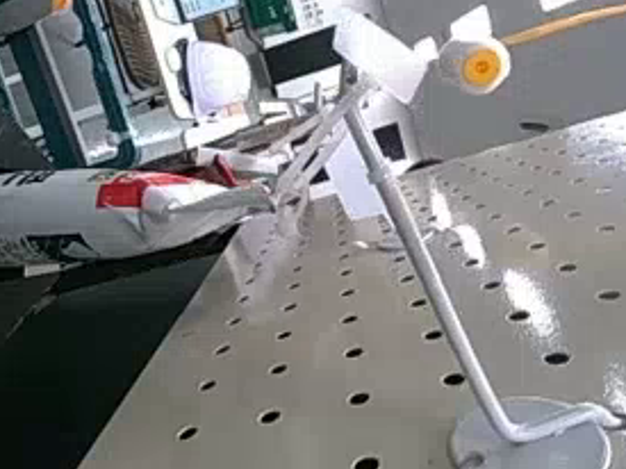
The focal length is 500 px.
Estimate, in the real 3D scene, the distance from the spot at pixel (117, 3) to the spot at pixel (28, 1). Use cm. 183 centimeters.
Need depth of the spot at pixel (554, 315) from the camera. Use cm. 18 centimeters.
Of the spot at pixel (622, 395) and the spot at pixel (338, 301), which is a longer way from the camera? The spot at pixel (338, 301).
How far does the spot at pixel (169, 28) lie from the point of view of this shot (cm)? 154 centimeters.
For this image, determine the depth of the spot at pixel (581, 212). Use cm. 26 centimeters.
Along the viewing direction, how far away is the spot at pixel (28, 1) (cm)? 40 centimeters.
